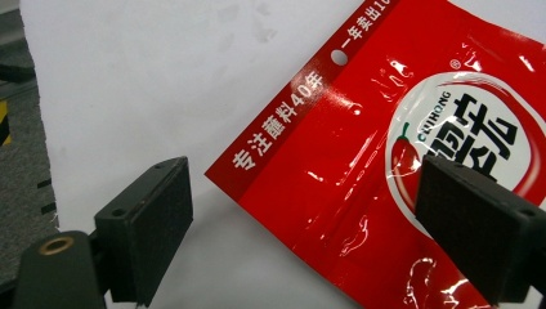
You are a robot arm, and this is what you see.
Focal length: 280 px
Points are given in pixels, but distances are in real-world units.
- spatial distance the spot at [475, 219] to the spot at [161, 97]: 13 cm
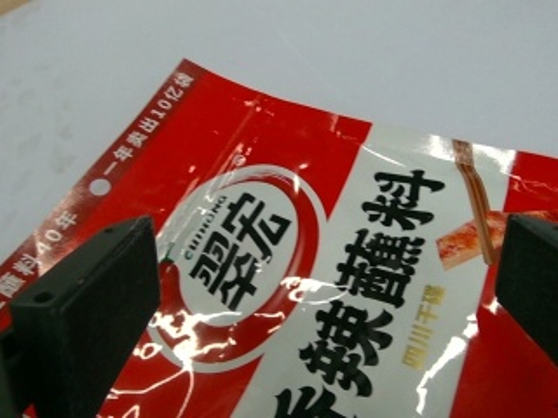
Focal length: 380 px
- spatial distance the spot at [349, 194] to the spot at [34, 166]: 16 cm
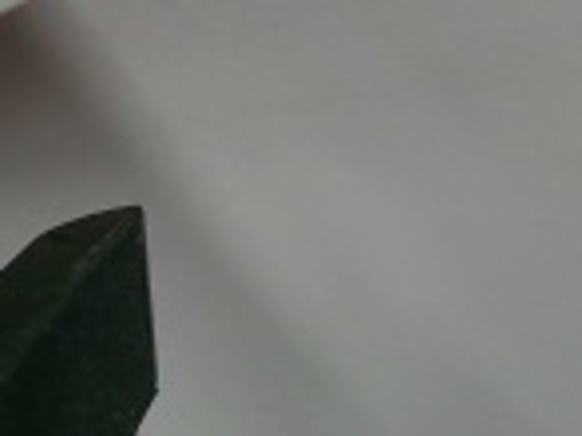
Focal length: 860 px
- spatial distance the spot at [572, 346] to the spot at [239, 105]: 11 cm
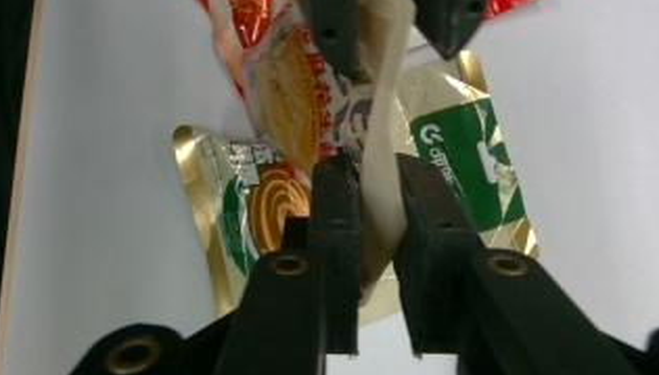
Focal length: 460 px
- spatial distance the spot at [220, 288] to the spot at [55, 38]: 16 cm
